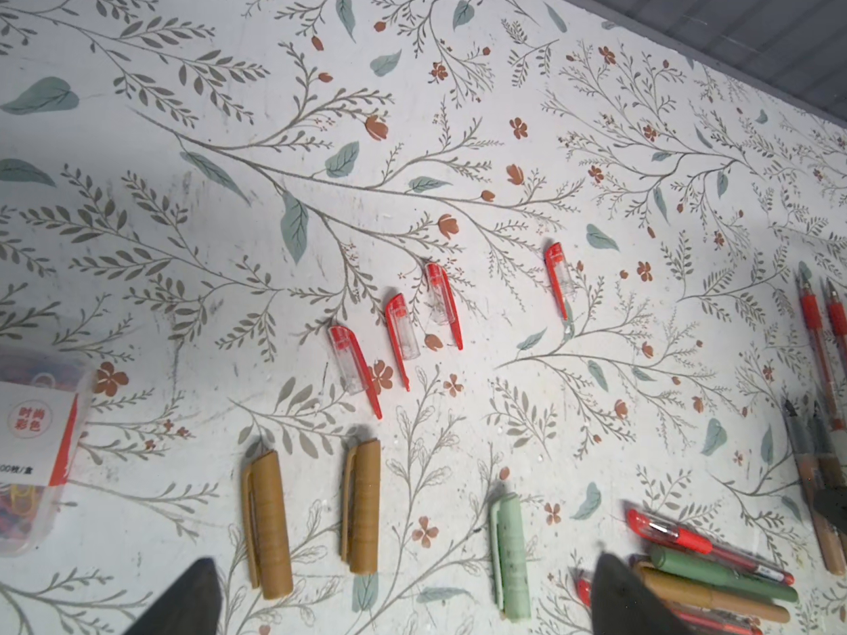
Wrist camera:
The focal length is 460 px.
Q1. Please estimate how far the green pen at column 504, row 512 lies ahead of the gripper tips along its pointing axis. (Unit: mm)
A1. 115 mm.

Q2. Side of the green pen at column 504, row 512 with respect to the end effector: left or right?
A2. Right.

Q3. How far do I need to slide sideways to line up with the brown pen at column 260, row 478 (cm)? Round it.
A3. Left by 6 cm.

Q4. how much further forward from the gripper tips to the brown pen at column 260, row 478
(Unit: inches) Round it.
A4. 4 in.

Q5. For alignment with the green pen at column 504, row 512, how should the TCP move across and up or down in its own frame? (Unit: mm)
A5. Right by 56 mm, down by 110 mm.

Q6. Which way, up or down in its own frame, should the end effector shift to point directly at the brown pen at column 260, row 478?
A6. Down.

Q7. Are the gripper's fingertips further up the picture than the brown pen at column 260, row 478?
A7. No.

